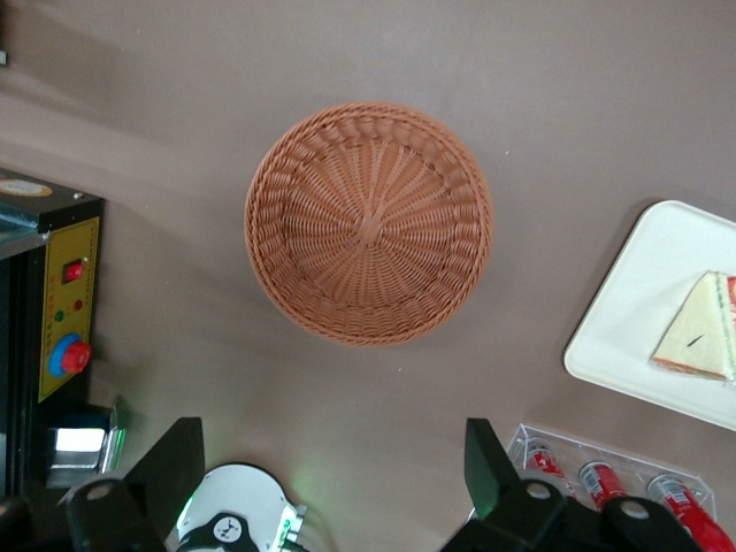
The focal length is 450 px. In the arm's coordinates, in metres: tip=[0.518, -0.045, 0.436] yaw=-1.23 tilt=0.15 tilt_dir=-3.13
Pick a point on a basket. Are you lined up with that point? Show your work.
Basket: pixel (368, 224)
Going straight down, the gripper lands at: (375, 222)
Error right in the image ≈ -0.008 m
Error up in the image ≈ -0.002 m
Image right, in the arm's axes = (cos(yaw), sin(yaw)) = (cos(-1.23), sin(-1.23)) = (0.334, -0.942)
Image up, in the arm's axes = (-sin(yaw), cos(yaw)) = (0.942, 0.334)
Move = error right × image right + error up × image up = -0.008 × (0.334, -0.942) + (-0.002) × (0.942, 0.334) = (-0.005, 0.007) m
New position = tip + move = (0.518, -0.045) + (-0.005, 0.007) = (0.513, -0.038) m
Distance to move = √((-0.005)² + 0.007²) = 0.009 m
Lined up (within 0.02 m)? 0.009 < 0.02, so yes
